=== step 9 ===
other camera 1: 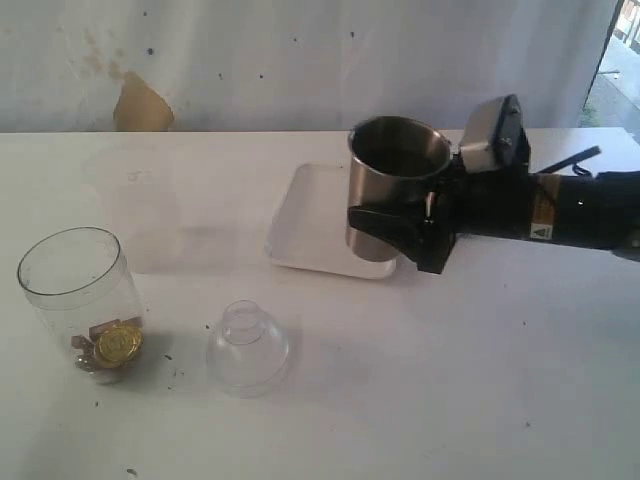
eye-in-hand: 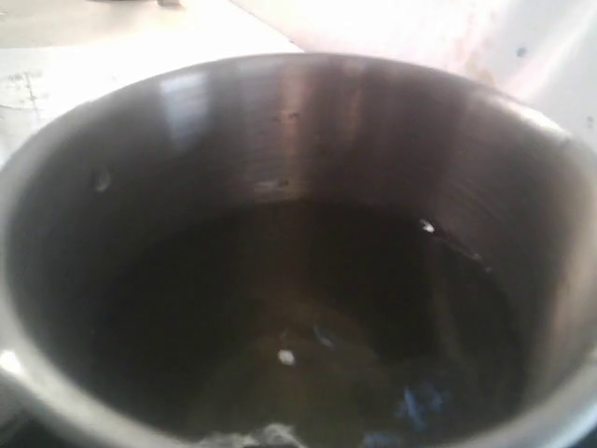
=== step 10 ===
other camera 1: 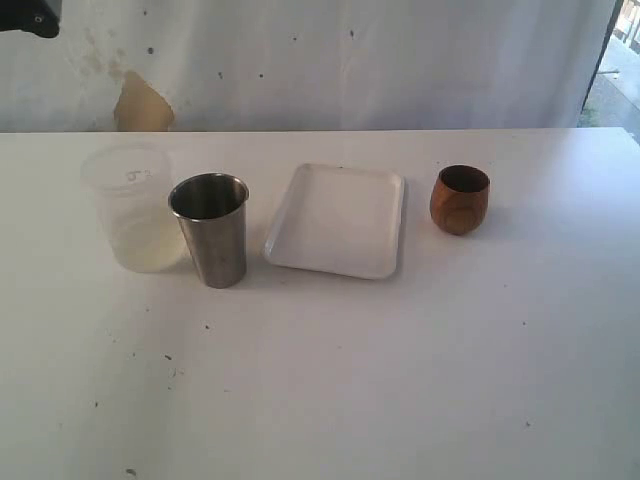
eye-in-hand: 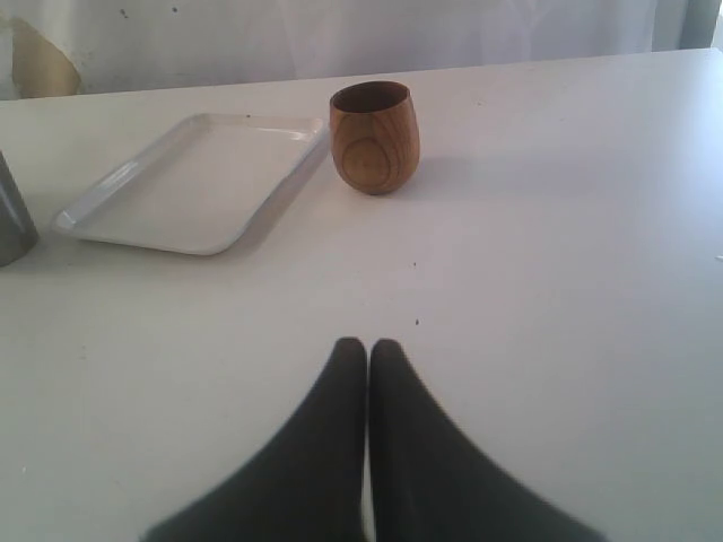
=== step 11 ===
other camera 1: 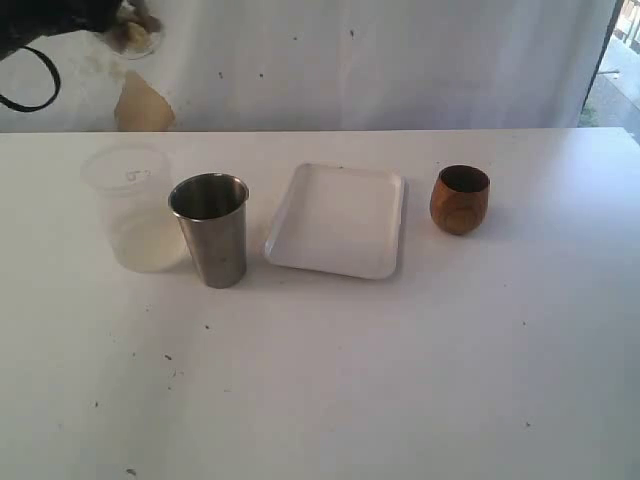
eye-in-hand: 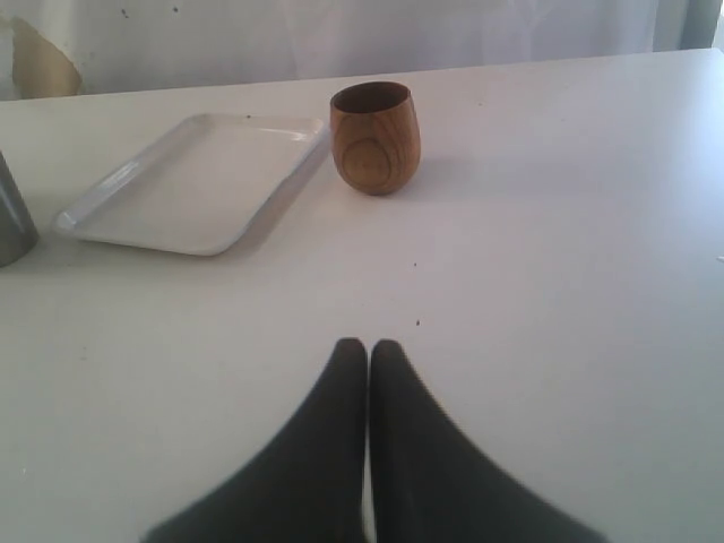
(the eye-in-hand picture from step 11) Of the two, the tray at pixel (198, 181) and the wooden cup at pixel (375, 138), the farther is the tray.
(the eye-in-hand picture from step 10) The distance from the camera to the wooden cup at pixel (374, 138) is 44.3cm.
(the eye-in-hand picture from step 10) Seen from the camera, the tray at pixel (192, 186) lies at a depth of 53.8cm.
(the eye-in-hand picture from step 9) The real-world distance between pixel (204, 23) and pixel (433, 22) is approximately 68.1cm.
